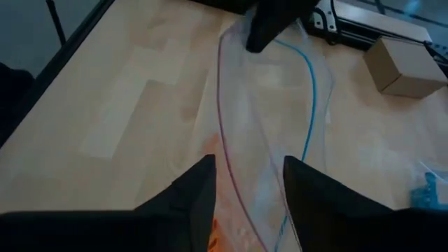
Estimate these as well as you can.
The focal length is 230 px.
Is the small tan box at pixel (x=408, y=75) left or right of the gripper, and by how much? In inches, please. It comes to 12.5 in to the right.
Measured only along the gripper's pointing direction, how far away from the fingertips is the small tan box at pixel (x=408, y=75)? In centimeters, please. Around 31.5 cm to go.
